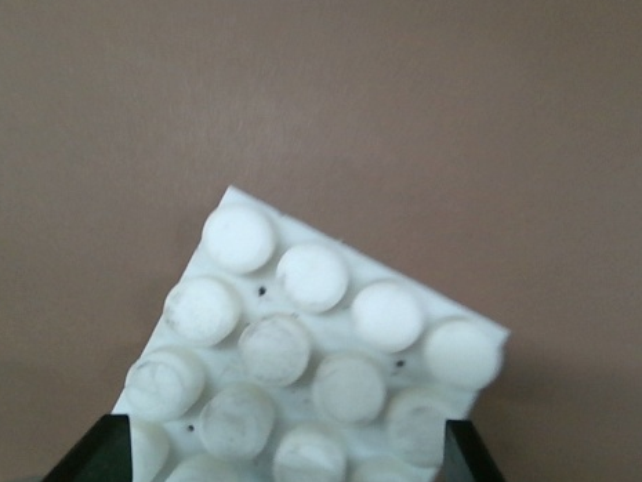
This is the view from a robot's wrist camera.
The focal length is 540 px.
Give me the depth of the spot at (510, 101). Roughly 224 millimetres.
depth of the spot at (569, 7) Roughly 224 millimetres.
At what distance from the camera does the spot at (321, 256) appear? Roughly 198 millimetres.
